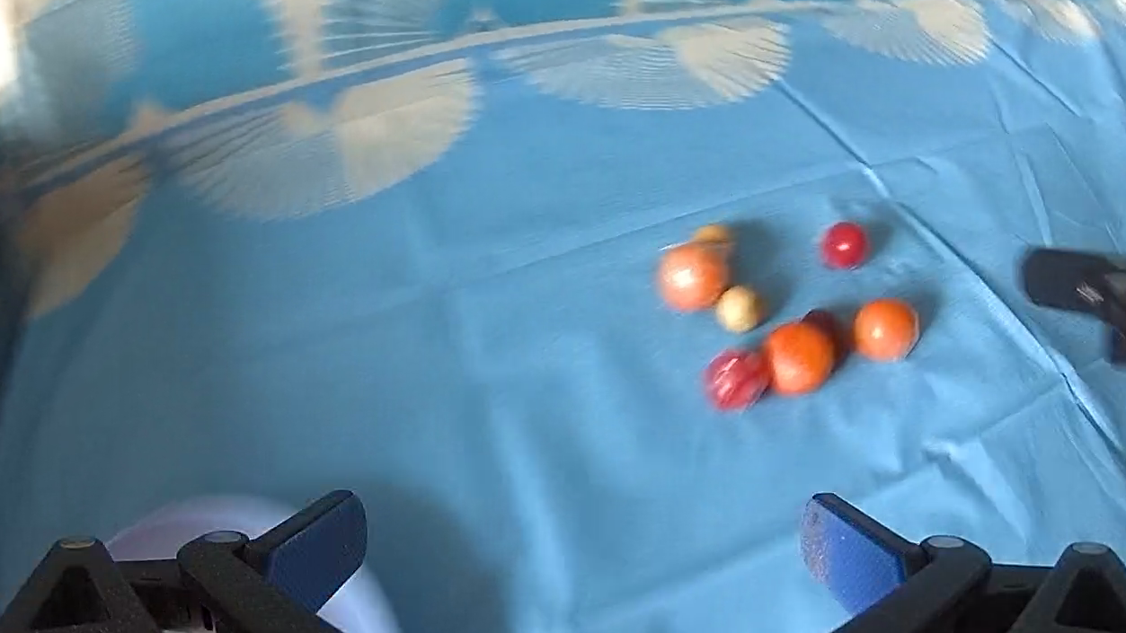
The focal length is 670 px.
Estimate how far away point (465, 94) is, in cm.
52.2
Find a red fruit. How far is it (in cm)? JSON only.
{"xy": [734, 379], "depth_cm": 32.4}
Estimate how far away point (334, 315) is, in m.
0.383
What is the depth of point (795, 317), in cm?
37.2
